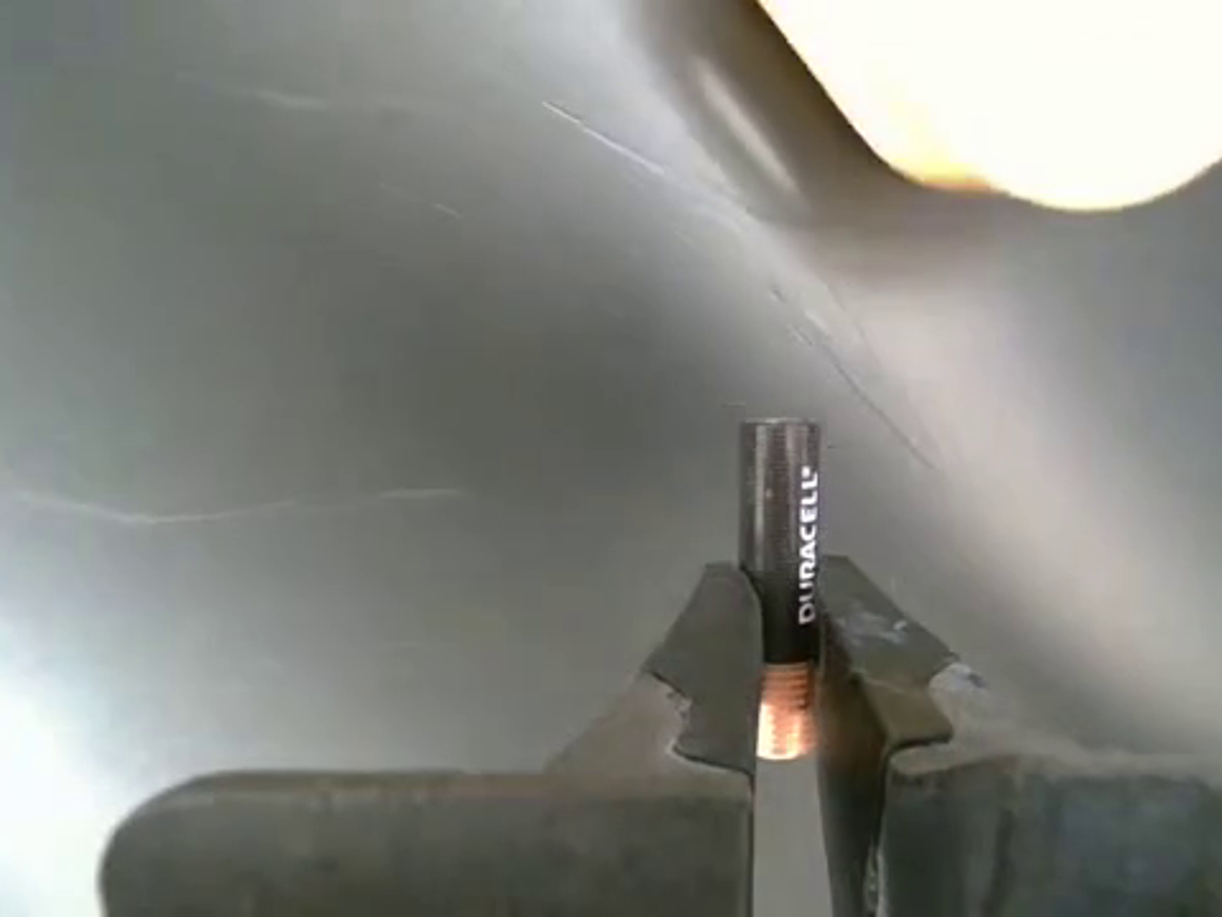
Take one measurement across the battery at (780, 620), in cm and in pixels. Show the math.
Real span ≈ 3.8 cm
Edges: (780, 419), (780, 760)
Apparent span = 760 - 419 = 341 px
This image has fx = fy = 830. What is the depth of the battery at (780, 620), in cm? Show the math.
Depth = focal length · real span / apparent span = 830 · 3.8 / 341 = 9.2 cm
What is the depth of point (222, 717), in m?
0.209
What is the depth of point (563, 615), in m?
0.207
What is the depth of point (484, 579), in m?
0.204
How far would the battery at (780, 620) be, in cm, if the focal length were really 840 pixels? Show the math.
Depth = focal length · real span / apparent span = 840 · 3.8 / 341 = 9.4 cm
